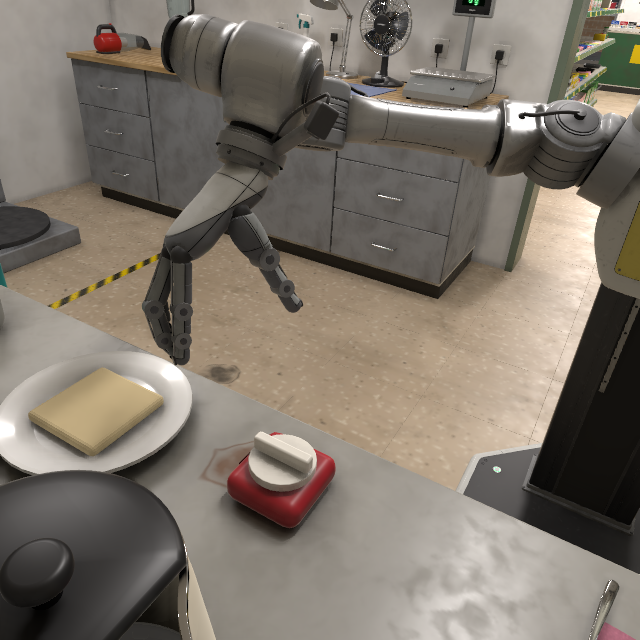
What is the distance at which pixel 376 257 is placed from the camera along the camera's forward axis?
2.69 meters

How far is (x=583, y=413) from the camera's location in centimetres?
118.1

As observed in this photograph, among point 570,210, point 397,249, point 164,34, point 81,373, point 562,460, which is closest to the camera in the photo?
point 164,34

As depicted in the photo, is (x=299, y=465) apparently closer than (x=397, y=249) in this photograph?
Yes

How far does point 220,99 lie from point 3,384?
2435 millimetres

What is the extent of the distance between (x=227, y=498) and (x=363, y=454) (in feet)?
0.48

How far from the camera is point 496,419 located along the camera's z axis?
76.63 inches

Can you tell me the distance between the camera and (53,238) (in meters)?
2.85

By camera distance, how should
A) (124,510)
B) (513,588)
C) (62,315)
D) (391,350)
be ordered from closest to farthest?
(124,510) → (513,588) → (62,315) → (391,350)

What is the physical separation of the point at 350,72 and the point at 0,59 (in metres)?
2.02

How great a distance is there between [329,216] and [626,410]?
184.3cm

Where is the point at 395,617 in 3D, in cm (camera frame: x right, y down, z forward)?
(5.9, 23.3, 42.5)

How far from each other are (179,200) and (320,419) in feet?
6.18

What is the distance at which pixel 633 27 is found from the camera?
8498mm

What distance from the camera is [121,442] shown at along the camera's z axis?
55.5cm

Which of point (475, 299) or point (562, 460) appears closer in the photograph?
point (562, 460)

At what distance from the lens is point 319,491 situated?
50.3cm

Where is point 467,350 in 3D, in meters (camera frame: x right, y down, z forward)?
(0.628, 0.130, 2.310)

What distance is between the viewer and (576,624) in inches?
16.82

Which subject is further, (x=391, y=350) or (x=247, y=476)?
(x=391, y=350)

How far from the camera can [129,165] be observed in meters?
3.30

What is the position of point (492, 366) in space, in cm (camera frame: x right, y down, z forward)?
(70.6, 19.0, 222.0)

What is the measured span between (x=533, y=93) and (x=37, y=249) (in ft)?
8.41
